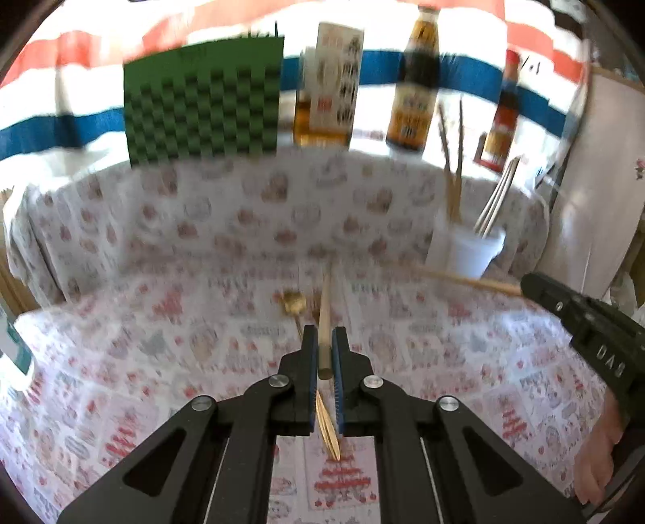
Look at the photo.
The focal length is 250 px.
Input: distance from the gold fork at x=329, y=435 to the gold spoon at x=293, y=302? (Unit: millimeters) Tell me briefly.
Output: 147 millimeters
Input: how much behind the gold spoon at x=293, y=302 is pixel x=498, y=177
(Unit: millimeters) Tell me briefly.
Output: 47 millimeters.
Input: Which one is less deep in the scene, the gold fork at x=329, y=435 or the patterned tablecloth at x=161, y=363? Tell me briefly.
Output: The gold fork is nearer the lens.
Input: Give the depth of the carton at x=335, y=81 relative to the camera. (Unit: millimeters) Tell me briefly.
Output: I'd estimate 215 millimeters.
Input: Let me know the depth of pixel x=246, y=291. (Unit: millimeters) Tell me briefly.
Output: Estimated at 277 millimeters.
